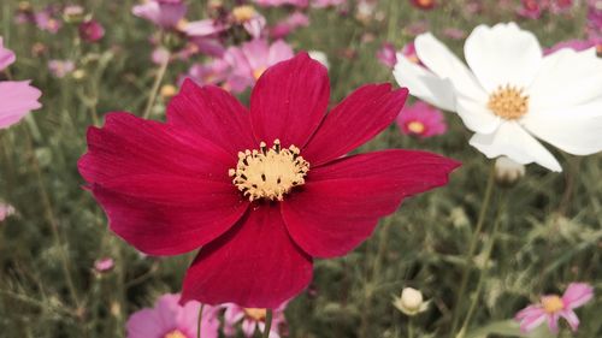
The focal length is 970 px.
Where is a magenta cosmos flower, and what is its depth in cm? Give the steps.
Position in the image: (255, 179)
Edge pixels: (96, 197), (454, 161)
Size in the image = √((454 − 96)² + (197 − 161)²) = 360 px
Physical size ≈ 7.7 cm
Distance from the camera = focal length × physical size ÷ size in the image = 970 × 7.7 ÷ 360 = 20.7 cm
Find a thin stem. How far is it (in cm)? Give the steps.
Position in the image: (472, 249)
Edge pixels: (449, 336), (494, 165)
Size in the image = √((494 − 449)² + (336 − 165)²) = 177 px
Physical size ≈ 4.4 cm
Distance from the camera = focal length × physical size ÷ size in the image = 970 × 4.4 ÷ 177 = 24.1 cm
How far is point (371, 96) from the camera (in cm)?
21.7
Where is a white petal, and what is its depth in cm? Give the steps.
Position in the image: (514, 146)
Edge pixels: (474, 134), (561, 167)
Size in the image = √((561 − 474)² + (167 − 134)²) = 93 px
Physical size ≈ 2.3 cm
Distance from the camera = focal length × physical size ÷ size in the image = 970 × 2.3 ÷ 93 = 24.0 cm
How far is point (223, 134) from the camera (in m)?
0.23
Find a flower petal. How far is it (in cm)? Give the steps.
Position in the image: (358, 197)
Edge pixels: (289, 231), (452, 160)
Size in the image = √((452 − 289)² + (231 − 160)²) = 178 px
Physical size ≈ 3.6 cm
Distance from the camera = focal length × physical size ÷ size in the image = 970 × 3.6 ÷ 178 = 19.6 cm
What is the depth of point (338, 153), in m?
0.22
